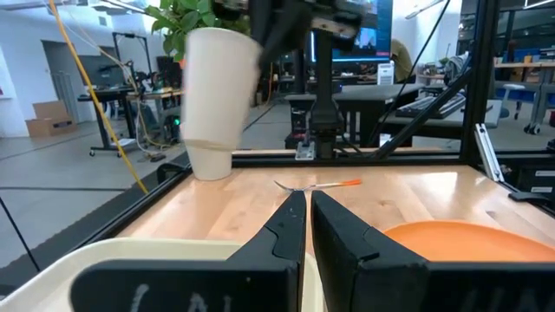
**How much do I need to move up or down, in my own frame, to center the gripper on the cup at (218,96)?**
0.020 meters up.

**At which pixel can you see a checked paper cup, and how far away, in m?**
Not in view.

